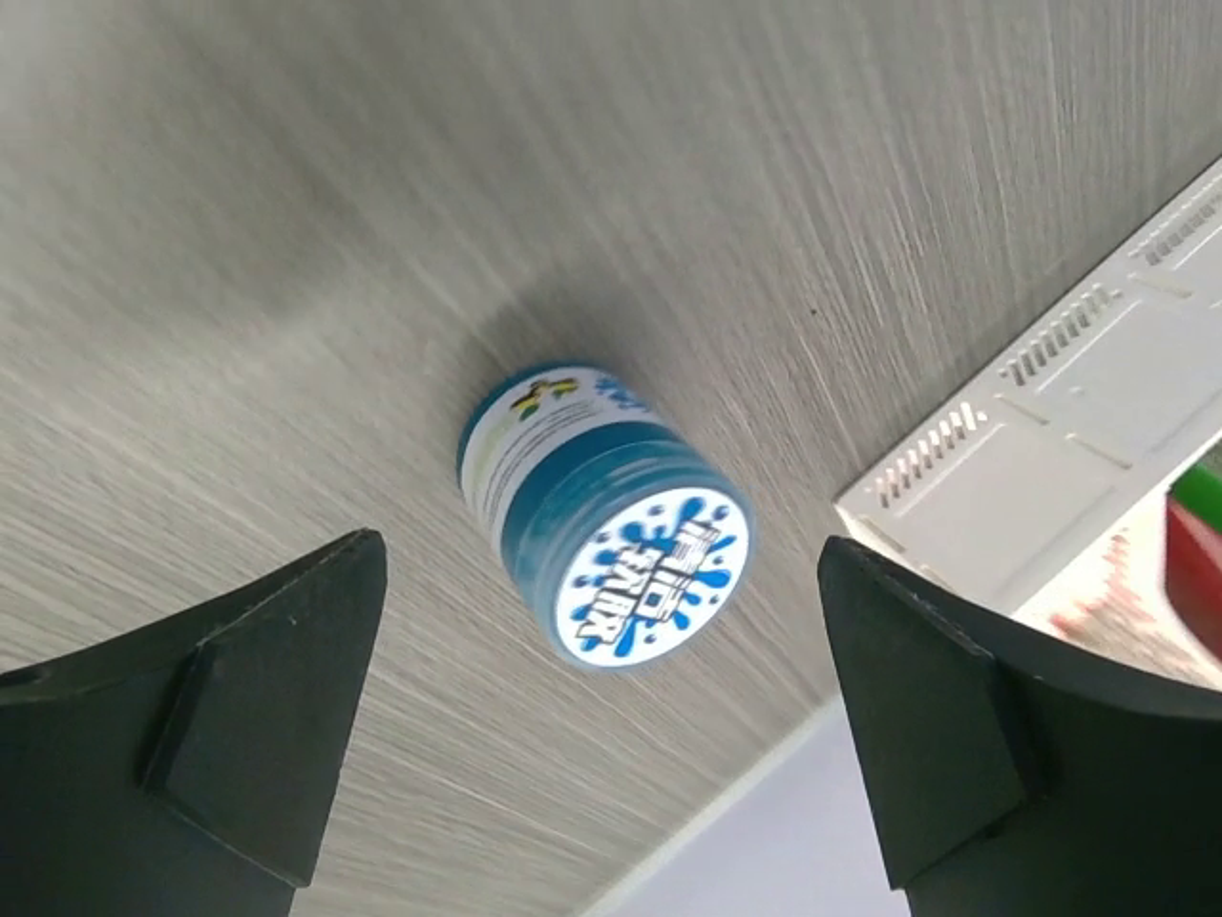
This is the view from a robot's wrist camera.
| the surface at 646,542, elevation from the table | 3 in |
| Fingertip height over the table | 4 in |
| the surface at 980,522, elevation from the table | 2 in |
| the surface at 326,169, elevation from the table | 0 in |
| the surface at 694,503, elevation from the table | 3 in |
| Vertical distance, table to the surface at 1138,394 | 2 in |
